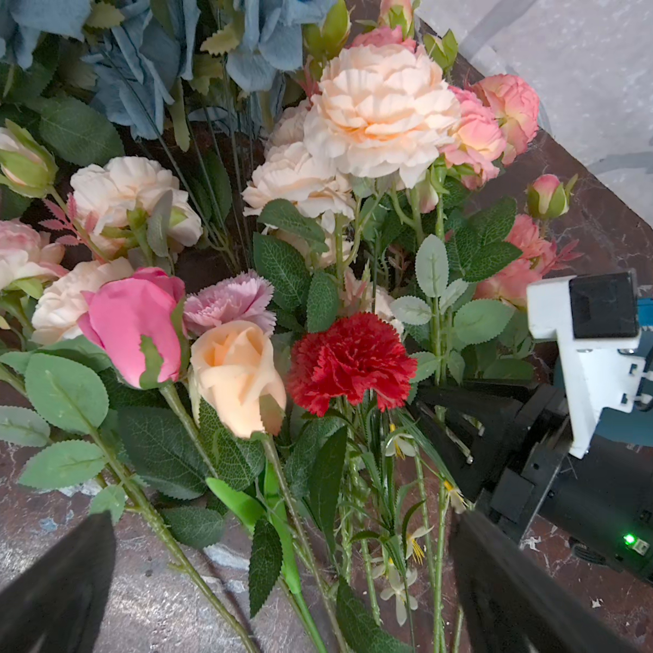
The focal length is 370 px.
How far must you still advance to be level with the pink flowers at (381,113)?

About 5.1 in along the axis.

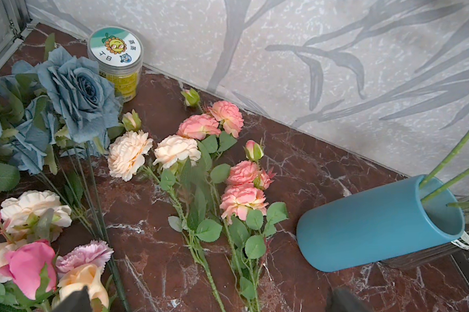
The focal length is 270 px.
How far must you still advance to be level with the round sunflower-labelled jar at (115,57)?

About 14.5 in along the axis.

